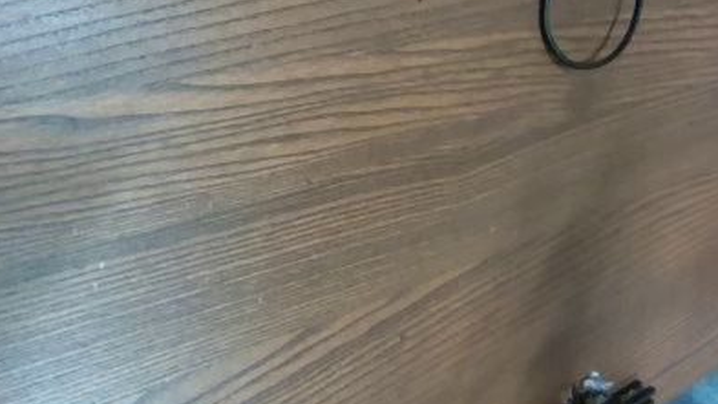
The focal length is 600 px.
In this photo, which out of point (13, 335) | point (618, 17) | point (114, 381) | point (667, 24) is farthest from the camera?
point (667, 24)

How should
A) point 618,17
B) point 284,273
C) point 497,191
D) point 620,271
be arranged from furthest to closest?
1. point 620,271
2. point 618,17
3. point 497,191
4. point 284,273

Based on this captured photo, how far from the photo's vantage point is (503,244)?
0.469 meters

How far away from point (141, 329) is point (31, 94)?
134mm

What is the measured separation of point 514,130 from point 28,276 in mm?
336

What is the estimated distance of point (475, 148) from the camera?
1.402 ft

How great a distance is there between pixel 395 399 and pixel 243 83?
0.258 metres

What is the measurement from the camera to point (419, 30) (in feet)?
1.226

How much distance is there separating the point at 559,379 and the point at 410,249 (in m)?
0.247

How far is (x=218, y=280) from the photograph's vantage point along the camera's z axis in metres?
0.329

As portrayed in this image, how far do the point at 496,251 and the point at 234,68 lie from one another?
256mm

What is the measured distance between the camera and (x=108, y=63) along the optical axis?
0.267 meters

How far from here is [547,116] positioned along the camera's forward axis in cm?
46.5

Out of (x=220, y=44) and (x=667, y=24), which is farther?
(x=667, y=24)

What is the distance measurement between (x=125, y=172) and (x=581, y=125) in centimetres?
36.1

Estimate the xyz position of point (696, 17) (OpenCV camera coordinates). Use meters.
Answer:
(0.292, -0.161, 0.556)

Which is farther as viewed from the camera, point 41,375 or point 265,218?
point 265,218

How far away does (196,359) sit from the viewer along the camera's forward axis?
1.086 ft

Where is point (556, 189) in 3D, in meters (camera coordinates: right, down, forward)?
(0.154, -0.010, 0.493)

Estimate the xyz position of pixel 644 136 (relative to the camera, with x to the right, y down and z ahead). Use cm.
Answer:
(24.5, -5.7, 54.9)

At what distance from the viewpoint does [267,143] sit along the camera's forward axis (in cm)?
32.8

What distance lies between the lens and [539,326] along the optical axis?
20.62 inches

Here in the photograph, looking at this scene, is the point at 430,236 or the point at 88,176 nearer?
the point at 88,176
